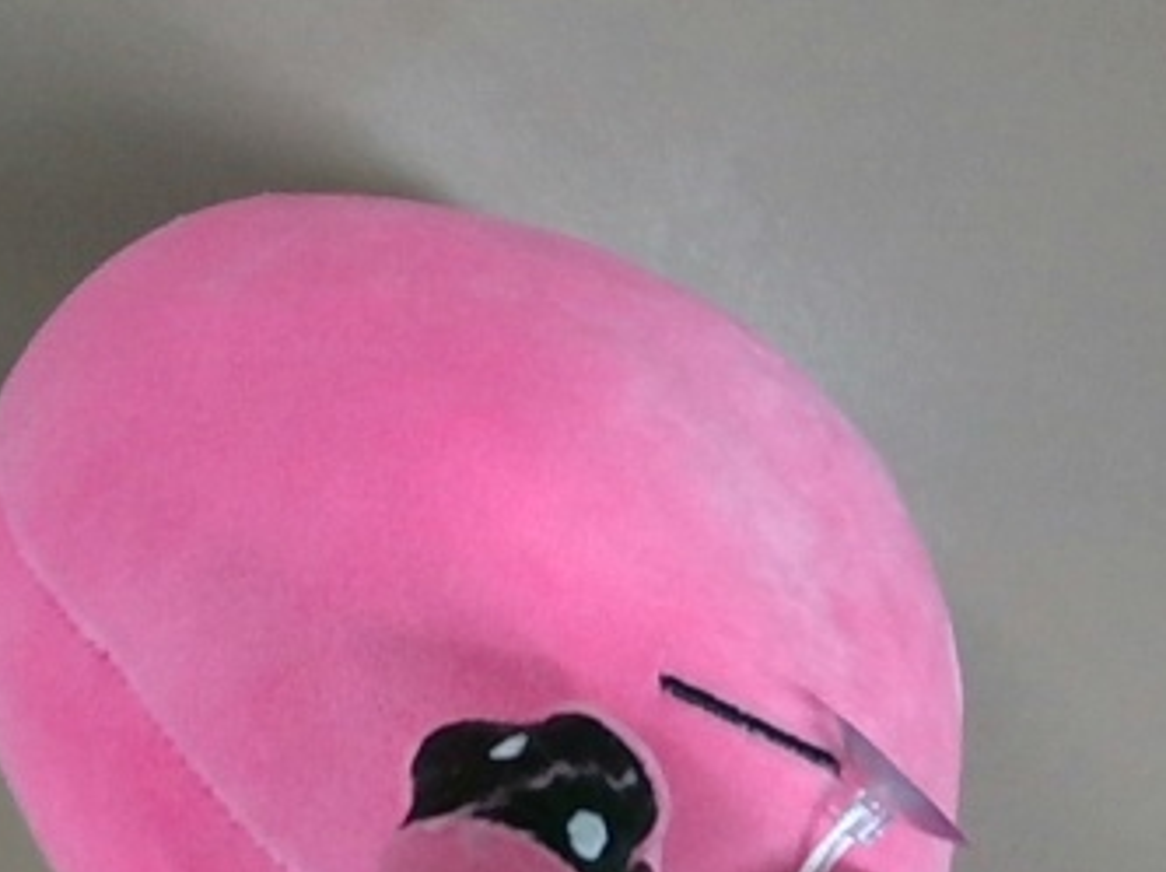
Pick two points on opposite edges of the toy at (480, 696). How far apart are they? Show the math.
True size: about 17.4 cm
Opposite edges: (57, 869), (906, 523)
Size in pixels = sqrt((906 - 57)^2 + (869 - 523)^2) = 917 px
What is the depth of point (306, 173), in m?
0.367
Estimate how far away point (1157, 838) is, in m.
0.446
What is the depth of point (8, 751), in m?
0.217
